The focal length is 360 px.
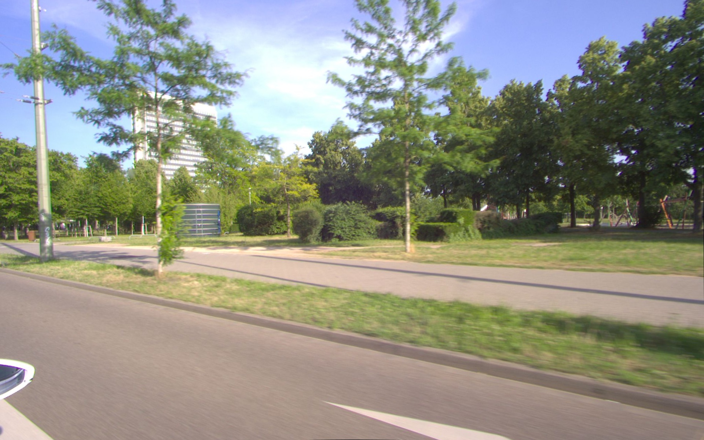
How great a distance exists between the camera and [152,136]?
9.32 m

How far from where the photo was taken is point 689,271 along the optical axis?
26.3 feet

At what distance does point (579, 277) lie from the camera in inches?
305

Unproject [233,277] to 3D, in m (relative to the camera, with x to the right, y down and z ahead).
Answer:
(-2.99, 1.22, 9.08)

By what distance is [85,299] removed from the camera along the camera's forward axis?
748 cm

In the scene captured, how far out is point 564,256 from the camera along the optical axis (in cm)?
1106

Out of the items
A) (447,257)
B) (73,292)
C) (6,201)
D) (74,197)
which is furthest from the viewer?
(74,197)

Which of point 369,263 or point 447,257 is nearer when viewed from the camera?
point 369,263

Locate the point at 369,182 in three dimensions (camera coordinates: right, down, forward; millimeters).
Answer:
(690, -1779, 15119)

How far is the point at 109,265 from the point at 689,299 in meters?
14.4

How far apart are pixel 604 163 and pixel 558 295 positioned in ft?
64.6

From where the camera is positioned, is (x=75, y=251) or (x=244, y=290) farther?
(x=75, y=251)

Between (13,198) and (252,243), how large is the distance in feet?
94.2

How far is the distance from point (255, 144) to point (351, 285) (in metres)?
4.38

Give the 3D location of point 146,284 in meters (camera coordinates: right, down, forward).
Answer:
(-4.74, 1.27, 8.27)

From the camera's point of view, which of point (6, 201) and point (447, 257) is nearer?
point (447, 257)

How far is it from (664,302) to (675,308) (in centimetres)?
42

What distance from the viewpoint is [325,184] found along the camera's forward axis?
167 feet

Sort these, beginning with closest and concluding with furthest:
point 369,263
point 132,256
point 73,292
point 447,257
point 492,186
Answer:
point 73,292 → point 369,263 → point 447,257 → point 132,256 → point 492,186

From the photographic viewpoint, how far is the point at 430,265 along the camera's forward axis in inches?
398

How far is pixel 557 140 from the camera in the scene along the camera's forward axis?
21.6 metres

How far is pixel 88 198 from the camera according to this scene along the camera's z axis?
39826 mm

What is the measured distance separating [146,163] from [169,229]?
252 feet
